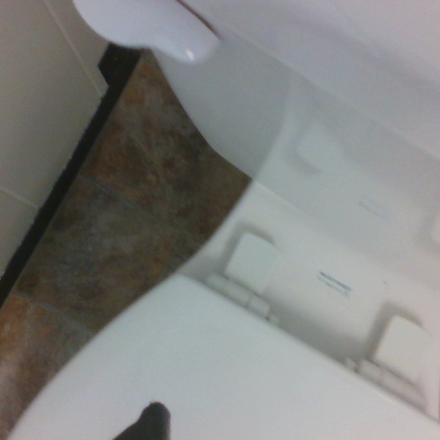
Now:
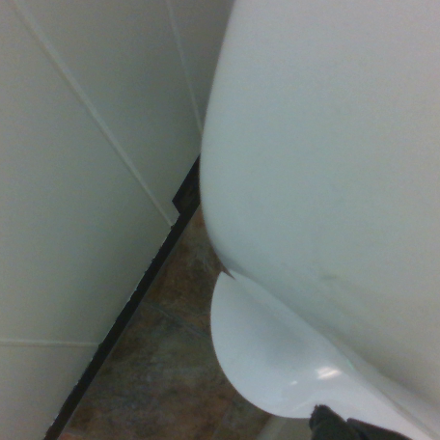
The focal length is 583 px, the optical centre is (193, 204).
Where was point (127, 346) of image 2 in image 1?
[68, 218]
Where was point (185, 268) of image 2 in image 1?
[119, 145]
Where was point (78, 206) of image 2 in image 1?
[0, 35]
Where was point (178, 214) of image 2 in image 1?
[107, 86]
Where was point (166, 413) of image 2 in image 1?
[106, 277]
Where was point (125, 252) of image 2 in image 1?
[55, 109]
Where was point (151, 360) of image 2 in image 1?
[91, 230]
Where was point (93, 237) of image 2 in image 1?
[19, 78]
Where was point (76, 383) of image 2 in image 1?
[19, 244]
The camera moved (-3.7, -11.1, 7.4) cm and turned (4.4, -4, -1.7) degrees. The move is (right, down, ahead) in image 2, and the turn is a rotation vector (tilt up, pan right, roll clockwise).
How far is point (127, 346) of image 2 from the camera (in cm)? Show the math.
Same point in image 1: (68, 218)
Lens distortion: small
Corrected for the turn = (68, 218) rotated by (-4.4, 4, 1.7) degrees = (109, 259)
Parallax in y = 259 − 346 = -87 px
Pixels from centre = 259 − 204 = 55 px
Depth = (focal length × move down − pixels from centre × move ahead) / parallax = (583 × (-11.1) − 55 × 7.4) / (-87) = (-6471.3 − 407) / (-87) = -6878.3 / (-87) = 79.1 cm
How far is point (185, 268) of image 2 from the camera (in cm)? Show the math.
Same point in image 1: (119, 145)
Lens distortion: small
Corrected for the turn = (119, 145) rotated by (-4.4, 4, 1.7) degrees = (161, 189)
Parallax in y = 189 − 268 = -79 px
Pixels from centre = 189 − 204 = -15 px
Depth = (focal length × move down − pixels from centre × move ahead) / parallax = (583 × (-11.1) − (-15) × 7.4) / (-79) = (-6471.3 − (-111)) / (-79) = -6360.3 / (-79) = 80.5 cm
